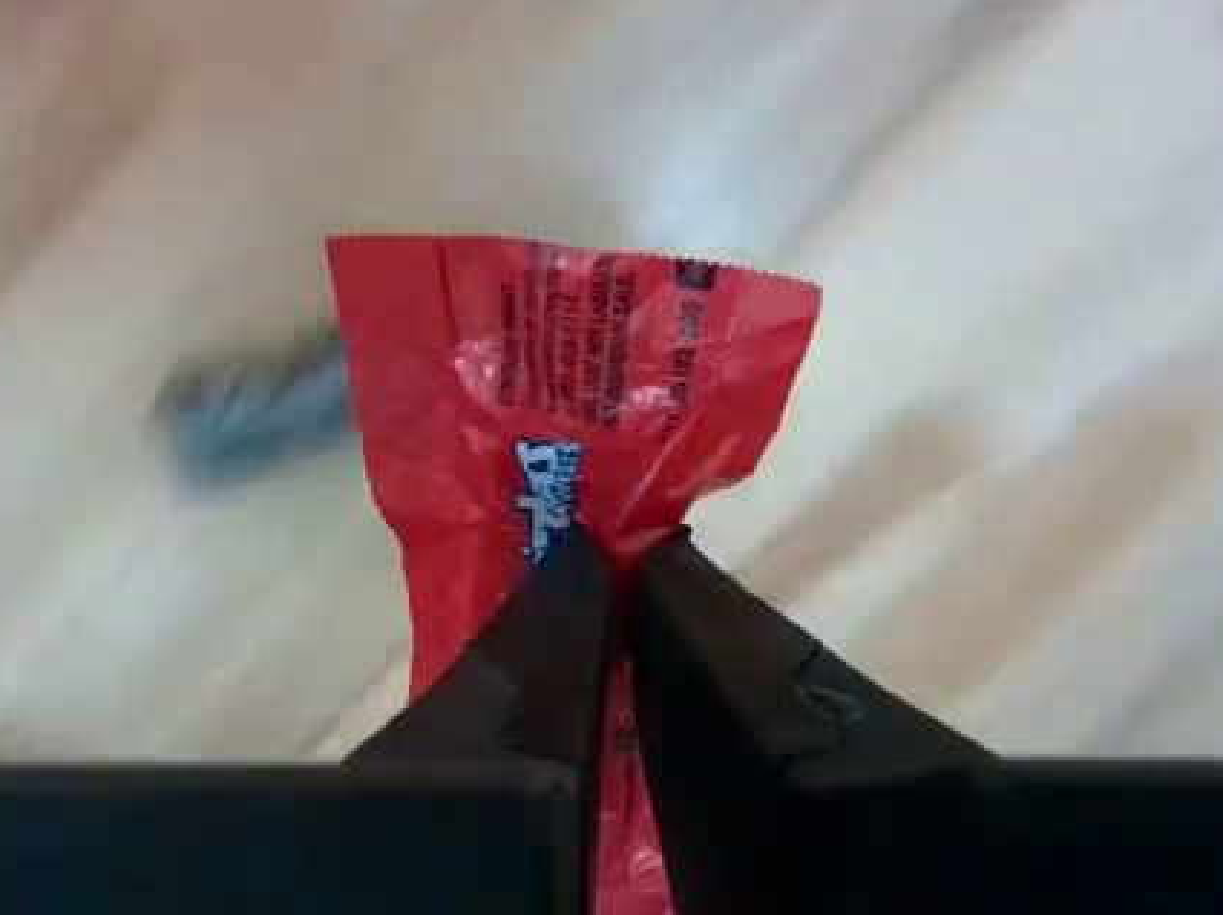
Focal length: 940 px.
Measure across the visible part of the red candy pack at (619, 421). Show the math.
True size ≈ 5.0 cm
Edges: (370, 468), (786, 391)
Size in pixels = √((786 - 370)² + (468 - 391)²) = 423 px
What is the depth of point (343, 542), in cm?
25.7
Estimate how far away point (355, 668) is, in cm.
26.6
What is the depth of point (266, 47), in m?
0.225
